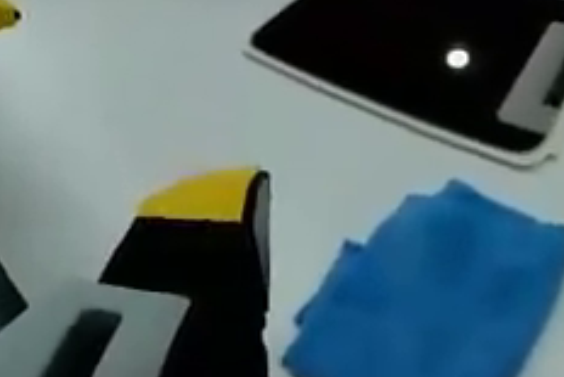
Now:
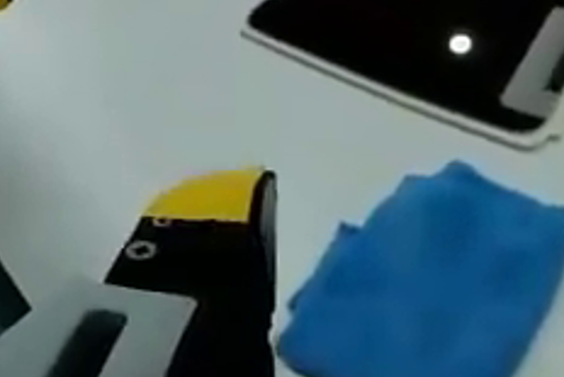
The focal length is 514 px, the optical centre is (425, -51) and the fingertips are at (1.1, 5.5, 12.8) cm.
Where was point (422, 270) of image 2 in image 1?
[424, 287]
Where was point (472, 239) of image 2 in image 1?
[472, 257]
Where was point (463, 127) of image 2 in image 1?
[461, 147]
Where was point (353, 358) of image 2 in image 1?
[358, 372]
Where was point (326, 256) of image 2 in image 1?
[331, 274]
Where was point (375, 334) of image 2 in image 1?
[379, 349]
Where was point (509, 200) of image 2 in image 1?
[507, 219]
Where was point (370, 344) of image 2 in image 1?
[374, 358]
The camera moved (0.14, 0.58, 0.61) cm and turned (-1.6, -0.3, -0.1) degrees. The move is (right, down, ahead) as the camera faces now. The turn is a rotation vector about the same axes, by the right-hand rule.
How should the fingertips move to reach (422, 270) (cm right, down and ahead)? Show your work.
In image 1: (424, 287)
Lens distortion: too large to triangulate
Depth ≈ 18.9 cm
Right of the camera ≈ -0.1 cm
Down from the camera ≈ 13.7 cm
Offset = (right, down, depth) - fingertips = (-0.1, 13.7, 18.9) - (1.1, 5.5, 12.8) = (-1.2, 8.2, 6.1) cm
If I closed now, would that point be between the fingertips? no
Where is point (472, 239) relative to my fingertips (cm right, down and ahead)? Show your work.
In image 1: (472, 257)
Lens distortion: too large to triangulate
Depth ≈ 20.2 cm
Right of the camera ≈ 2.1 cm
Down from the camera ≈ 12.9 cm
Offset = (right, down, depth) - fingertips = (2.1, 12.9, 20.2) - (1.1, 5.5, 12.8) = (1.0, 7.4, 7.4) cm
If I closed now, would that point be between the fingertips? no
